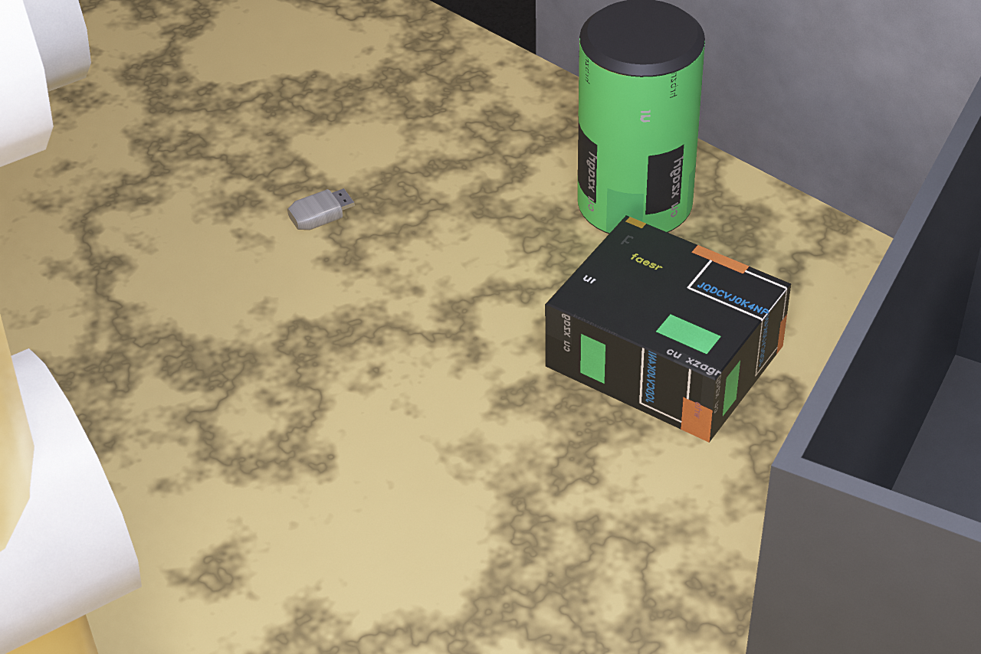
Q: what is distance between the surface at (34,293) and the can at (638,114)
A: 346 millimeters
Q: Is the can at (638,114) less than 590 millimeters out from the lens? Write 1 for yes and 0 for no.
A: 0
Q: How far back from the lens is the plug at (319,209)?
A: 1010 millimeters
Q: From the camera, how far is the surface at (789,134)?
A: 1526 millimeters
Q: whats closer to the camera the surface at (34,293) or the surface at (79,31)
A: the surface at (79,31)
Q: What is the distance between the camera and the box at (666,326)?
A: 886 millimeters
